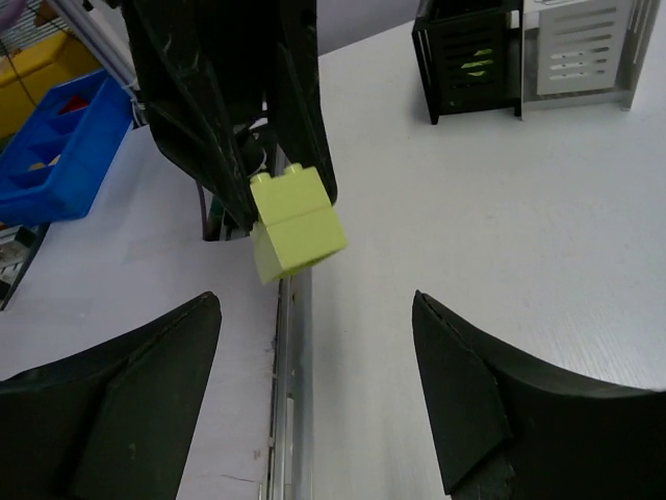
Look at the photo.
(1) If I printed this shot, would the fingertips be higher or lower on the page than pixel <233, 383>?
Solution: higher
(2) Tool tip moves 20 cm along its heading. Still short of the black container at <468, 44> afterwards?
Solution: yes
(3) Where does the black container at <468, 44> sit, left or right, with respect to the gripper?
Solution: right
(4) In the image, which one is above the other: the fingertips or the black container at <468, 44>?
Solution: the black container at <468, 44>
